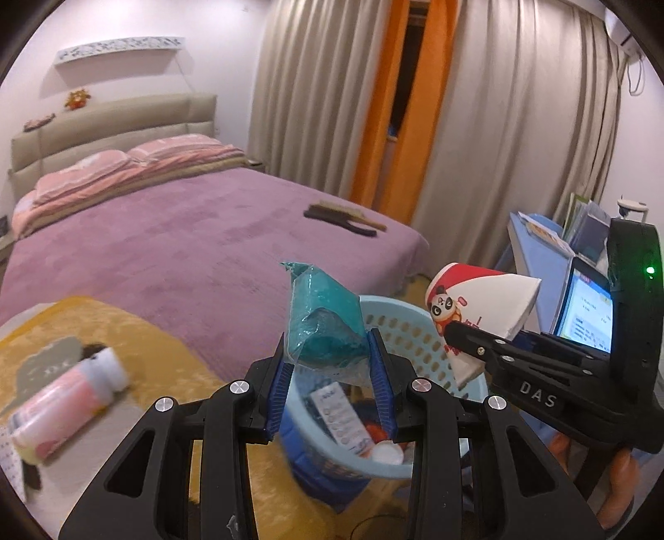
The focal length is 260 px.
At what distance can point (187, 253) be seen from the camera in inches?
26.69

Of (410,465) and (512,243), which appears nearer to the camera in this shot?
(410,465)

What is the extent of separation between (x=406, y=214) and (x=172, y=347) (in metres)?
1.73

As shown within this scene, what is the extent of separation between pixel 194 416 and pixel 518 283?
201 millimetres

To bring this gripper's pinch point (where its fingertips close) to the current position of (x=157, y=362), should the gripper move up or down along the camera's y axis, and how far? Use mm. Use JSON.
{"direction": "down", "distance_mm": 50}

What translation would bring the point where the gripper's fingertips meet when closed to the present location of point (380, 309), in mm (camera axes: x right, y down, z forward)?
(73, 16, 252)

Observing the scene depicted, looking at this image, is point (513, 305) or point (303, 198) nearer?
point (513, 305)

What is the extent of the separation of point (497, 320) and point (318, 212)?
975 millimetres

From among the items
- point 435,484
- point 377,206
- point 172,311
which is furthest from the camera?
point 377,206

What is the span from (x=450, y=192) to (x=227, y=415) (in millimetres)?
1714

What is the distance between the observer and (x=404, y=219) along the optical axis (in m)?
1.74

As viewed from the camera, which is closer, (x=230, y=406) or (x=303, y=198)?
(x=230, y=406)

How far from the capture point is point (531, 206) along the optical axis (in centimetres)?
117.9

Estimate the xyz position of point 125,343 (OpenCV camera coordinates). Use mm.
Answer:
(-218, 71, 196)

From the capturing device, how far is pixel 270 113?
199.3cm

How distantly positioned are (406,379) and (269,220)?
0.95 m

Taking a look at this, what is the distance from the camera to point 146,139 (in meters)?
1.34

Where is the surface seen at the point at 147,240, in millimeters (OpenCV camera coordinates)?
(-628, -118, 695)

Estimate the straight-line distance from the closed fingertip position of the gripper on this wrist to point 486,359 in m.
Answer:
0.10

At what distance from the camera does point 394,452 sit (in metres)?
0.30

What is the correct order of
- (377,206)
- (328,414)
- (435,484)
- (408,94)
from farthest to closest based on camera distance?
(377,206)
(408,94)
(328,414)
(435,484)

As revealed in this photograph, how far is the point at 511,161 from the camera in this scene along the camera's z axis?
3.783 ft

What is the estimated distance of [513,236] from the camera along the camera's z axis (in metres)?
1.00

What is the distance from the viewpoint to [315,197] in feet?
4.20

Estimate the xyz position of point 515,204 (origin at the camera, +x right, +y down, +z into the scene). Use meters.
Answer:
(1.132, -0.443, 1.244)

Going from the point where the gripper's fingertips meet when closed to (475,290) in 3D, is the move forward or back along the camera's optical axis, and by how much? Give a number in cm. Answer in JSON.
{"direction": "forward", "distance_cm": 3.4}

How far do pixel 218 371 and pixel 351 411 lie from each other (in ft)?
0.80
